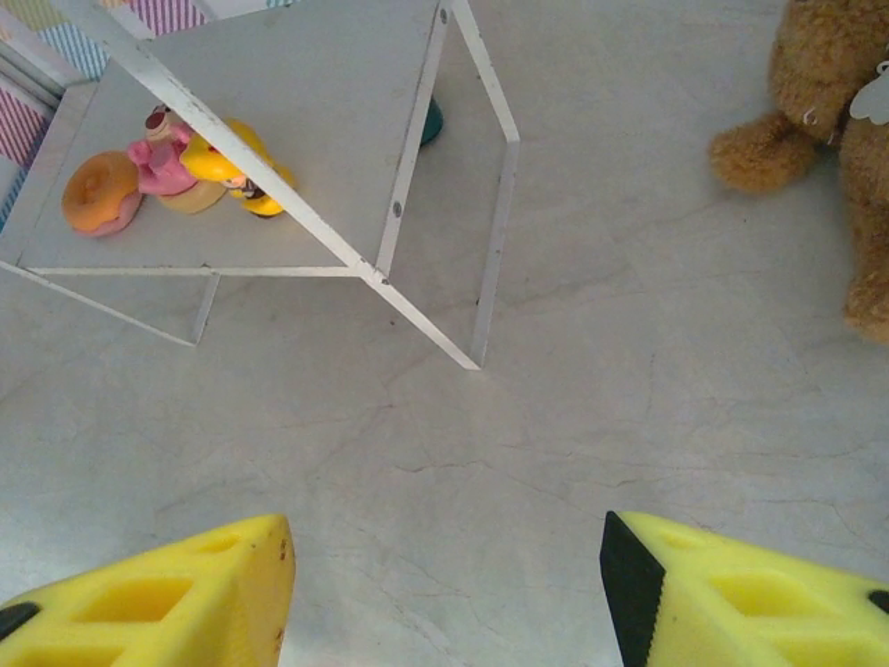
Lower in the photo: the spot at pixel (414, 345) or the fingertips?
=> In the photo, the fingertips appear lower than the spot at pixel (414, 345).
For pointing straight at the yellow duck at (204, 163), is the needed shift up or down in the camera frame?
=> Move up in the image.
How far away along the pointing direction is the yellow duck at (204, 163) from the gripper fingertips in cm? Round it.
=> 19 centimeters in the pointing direction.
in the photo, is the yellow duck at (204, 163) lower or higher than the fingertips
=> The yellow duck at (204, 163) is higher in the photo.
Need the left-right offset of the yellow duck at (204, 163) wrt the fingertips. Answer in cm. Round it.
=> I'd say 11 centimeters to the left.
